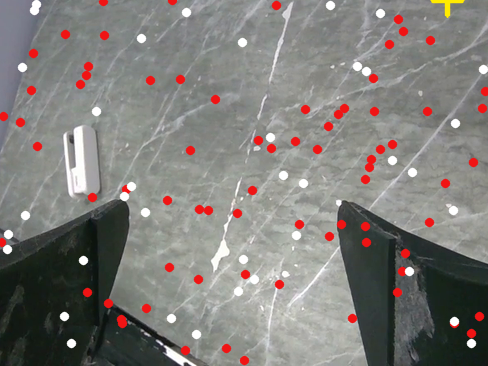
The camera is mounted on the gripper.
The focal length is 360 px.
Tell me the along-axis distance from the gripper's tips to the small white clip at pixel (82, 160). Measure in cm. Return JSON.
{"answer_cm": 25.3}
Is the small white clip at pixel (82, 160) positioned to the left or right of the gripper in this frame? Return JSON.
{"answer": "left"}
